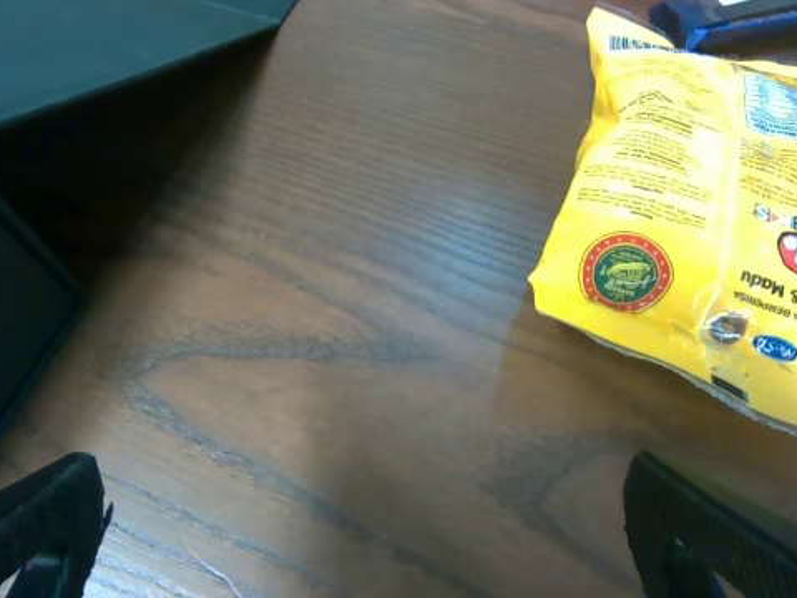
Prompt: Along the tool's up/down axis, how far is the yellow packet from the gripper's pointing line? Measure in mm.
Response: The vertical component of the yellow packet's offset from the gripper axis, in the wrist image, is 10 mm up.

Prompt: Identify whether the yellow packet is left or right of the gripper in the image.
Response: In the photo, the yellow packet is found to the right of the gripper.

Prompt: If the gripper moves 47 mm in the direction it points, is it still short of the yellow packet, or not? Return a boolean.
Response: true

